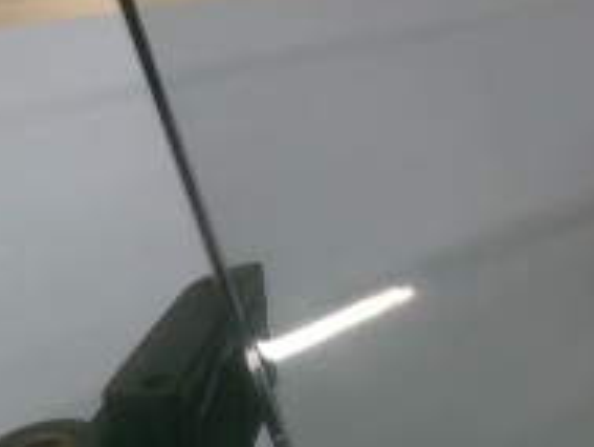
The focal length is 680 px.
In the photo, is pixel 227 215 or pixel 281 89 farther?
pixel 281 89

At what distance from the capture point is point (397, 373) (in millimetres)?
162

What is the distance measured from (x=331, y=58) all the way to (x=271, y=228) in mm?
85

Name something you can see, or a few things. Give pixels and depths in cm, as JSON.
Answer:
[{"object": "lid", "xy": [542, 130], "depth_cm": 23.0}]

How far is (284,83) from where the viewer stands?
0.236 m

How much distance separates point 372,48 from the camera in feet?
0.836

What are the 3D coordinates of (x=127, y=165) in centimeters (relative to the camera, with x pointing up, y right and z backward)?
(1.6, -4.7, -20.4)

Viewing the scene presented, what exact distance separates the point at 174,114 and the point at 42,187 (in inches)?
1.80

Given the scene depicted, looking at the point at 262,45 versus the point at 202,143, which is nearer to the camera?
the point at 202,143

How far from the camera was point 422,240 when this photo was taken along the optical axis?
0.191 meters

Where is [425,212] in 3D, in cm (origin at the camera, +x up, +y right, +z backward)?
(0.3, 3.8, -19.9)

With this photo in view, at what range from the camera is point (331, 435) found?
15.0 centimetres

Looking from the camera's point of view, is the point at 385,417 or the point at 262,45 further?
the point at 262,45

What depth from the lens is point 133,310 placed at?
170mm

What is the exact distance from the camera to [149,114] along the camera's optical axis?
0.220 metres

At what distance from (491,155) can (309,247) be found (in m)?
0.074

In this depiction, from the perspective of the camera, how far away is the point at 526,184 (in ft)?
0.692

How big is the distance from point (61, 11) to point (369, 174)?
162 mm
